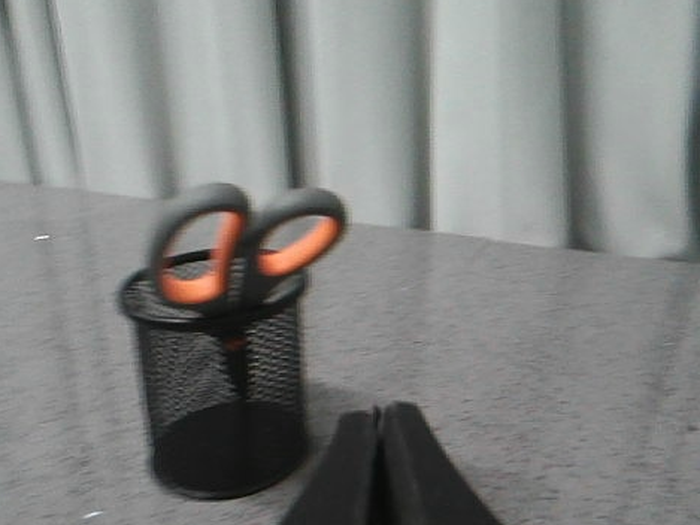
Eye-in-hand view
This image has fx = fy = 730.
what depth is the surface at 584,228 at Roughly 26.2 in.
Between the surface at 150,334 and the surface at 632,79, how far is it? Roughly 18.4 in.
How far from the camera would you say the surface at 254,3 is? Maybe 27.3 in.
camera to the surface at 106,394 distance pls 17.6 in, roughly.
Estimate how far from the lens the surface at 352,418 is. 4.2 in from the camera.
Please compute the straight-line distance between the surface at 352,418 and the surface at 584,228. That's roughly 23.6 in.
From this vantage point, how far off is the surface at 150,334? Close to 12.6 in.
